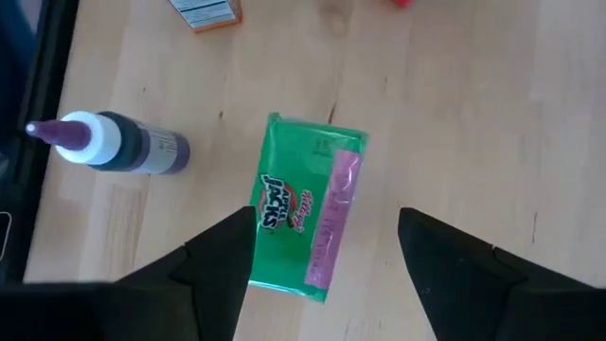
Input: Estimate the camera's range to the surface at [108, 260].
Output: The camera is 9.9 in from the surface at [108, 260].
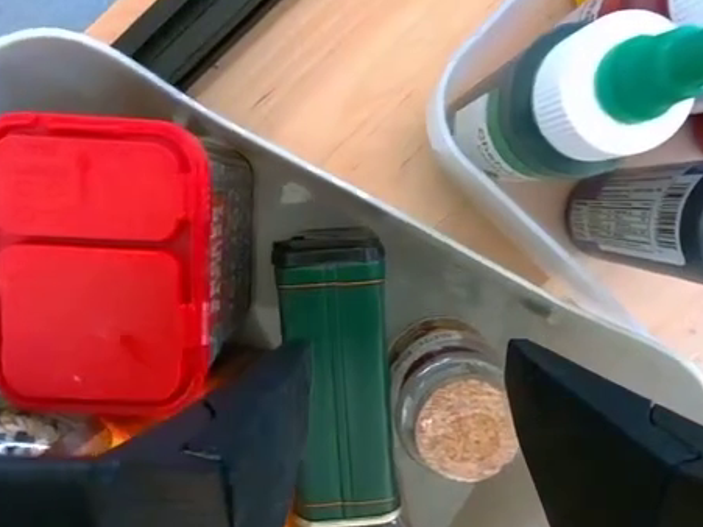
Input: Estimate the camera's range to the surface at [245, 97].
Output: The camera is 7.1 in from the surface at [245, 97].
